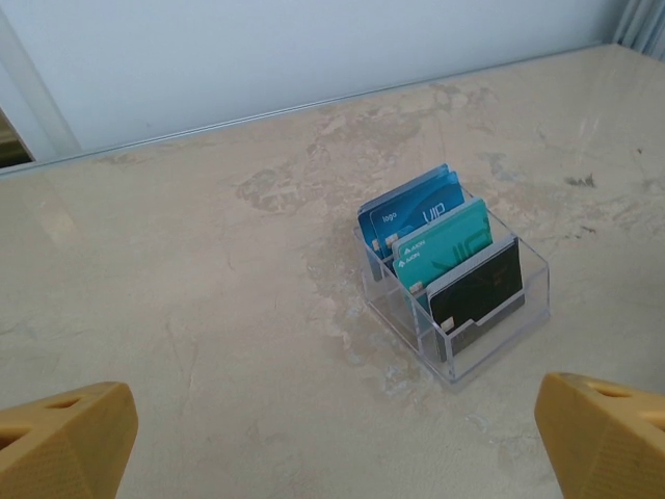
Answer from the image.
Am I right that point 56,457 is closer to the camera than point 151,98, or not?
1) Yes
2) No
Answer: 1
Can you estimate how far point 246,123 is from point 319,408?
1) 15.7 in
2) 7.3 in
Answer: 1
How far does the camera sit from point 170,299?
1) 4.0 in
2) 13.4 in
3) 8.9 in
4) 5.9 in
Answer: 2
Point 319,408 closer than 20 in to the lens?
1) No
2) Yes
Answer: 2
